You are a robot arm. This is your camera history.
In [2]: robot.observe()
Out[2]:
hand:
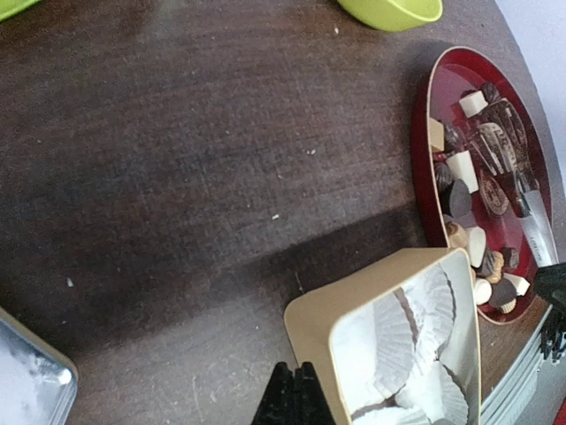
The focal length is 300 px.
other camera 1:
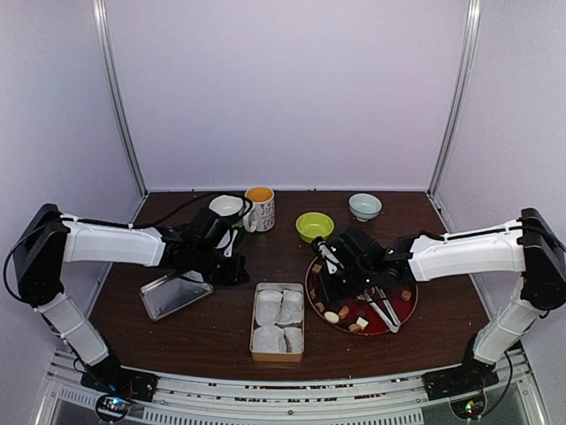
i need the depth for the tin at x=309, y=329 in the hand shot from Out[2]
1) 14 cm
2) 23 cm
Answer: 1)
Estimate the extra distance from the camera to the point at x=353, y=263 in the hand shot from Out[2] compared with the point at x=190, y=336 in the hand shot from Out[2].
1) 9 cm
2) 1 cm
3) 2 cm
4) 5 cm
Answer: 4)
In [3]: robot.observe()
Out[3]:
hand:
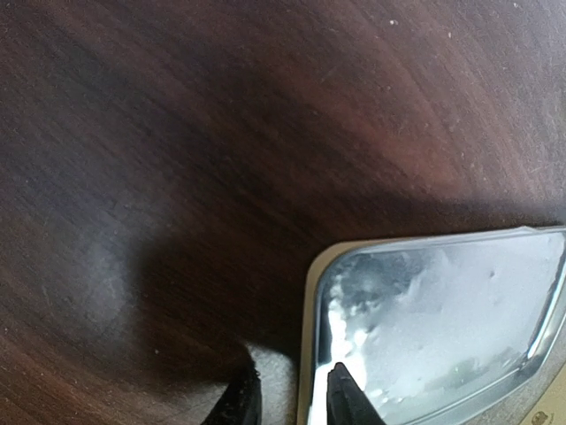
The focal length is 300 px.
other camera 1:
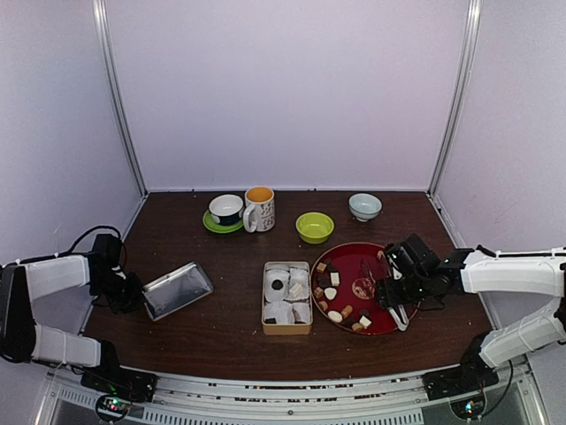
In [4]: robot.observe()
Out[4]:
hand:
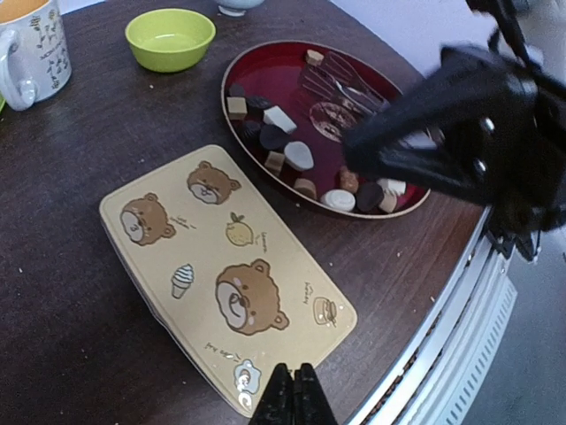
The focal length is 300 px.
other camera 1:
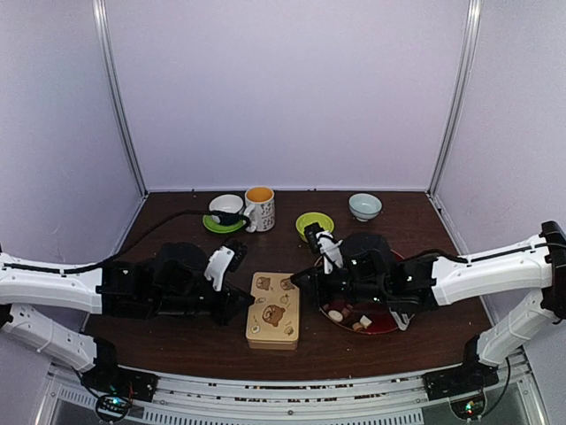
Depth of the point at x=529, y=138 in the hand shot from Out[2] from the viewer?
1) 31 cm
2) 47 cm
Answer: 1)
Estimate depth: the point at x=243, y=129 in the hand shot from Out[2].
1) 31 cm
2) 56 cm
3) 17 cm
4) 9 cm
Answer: 3)
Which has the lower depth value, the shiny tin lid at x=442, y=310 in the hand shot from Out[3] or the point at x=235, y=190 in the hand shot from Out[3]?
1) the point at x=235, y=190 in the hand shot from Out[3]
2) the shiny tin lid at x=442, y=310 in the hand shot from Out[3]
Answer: 1)
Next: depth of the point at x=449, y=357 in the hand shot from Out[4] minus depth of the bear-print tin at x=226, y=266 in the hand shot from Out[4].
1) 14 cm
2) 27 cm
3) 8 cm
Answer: 3)
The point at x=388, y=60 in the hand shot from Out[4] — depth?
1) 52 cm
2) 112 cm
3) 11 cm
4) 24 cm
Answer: 1)
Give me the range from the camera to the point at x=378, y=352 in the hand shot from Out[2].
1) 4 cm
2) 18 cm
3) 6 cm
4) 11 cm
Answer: 2)
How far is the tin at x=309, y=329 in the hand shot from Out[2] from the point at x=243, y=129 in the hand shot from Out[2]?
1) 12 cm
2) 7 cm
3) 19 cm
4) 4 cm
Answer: 1)
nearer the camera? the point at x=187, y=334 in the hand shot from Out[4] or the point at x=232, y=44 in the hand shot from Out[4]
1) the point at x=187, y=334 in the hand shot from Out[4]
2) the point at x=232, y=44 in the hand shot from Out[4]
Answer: 1)
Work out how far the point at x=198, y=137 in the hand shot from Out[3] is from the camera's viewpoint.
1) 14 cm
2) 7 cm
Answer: 2)
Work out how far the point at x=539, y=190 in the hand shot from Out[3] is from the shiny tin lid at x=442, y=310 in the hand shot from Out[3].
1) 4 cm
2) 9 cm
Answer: 2)
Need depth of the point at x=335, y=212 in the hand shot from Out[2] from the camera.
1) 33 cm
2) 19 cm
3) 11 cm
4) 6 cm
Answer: 2)
